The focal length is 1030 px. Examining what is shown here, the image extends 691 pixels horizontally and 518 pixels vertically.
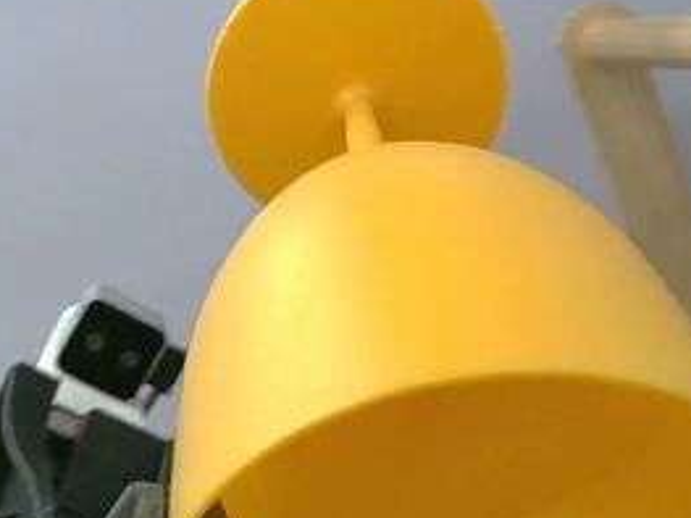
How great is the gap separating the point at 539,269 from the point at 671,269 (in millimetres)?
642

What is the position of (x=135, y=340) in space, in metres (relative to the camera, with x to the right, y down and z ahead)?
(-0.097, 0.037, 0.462)

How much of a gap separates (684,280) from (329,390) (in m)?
0.67

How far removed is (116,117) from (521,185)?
2.182 ft

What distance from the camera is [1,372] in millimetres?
804

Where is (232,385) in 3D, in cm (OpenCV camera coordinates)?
(-1.4, 1.6, 12.5)

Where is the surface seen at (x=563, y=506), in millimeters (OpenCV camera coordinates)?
(34, 39, 164)

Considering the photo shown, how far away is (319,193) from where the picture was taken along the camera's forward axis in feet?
0.52

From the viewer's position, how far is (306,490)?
16.3cm

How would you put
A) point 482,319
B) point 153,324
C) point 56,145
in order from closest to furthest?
point 482,319 < point 153,324 < point 56,145

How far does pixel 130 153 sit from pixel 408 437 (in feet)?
2.12

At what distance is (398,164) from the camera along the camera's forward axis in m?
0.16

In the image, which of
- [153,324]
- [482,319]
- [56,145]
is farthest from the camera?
[56,145]

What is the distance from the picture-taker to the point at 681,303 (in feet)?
2.44

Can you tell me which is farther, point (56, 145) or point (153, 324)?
point (56, 145)

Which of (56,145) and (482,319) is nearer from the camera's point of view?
(482,319)

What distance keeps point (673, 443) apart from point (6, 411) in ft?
1.01

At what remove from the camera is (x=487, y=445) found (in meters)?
0.17

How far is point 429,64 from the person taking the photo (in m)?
0.26

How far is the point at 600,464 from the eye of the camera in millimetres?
162

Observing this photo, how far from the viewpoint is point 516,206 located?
0.14 meters

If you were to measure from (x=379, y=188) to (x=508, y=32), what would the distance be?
0.67 metres
